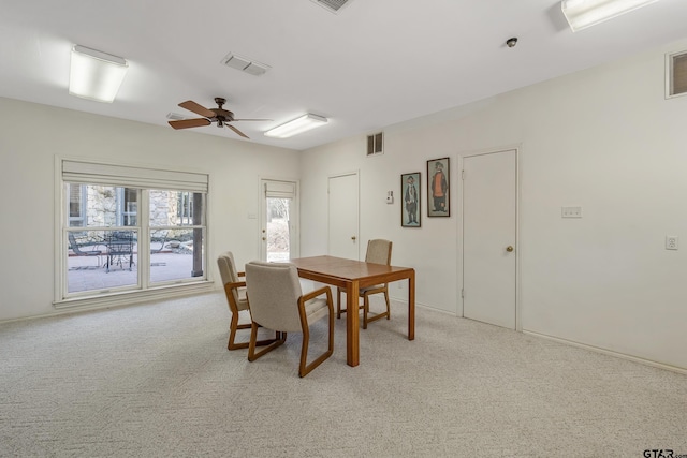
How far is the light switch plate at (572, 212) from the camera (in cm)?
300.2
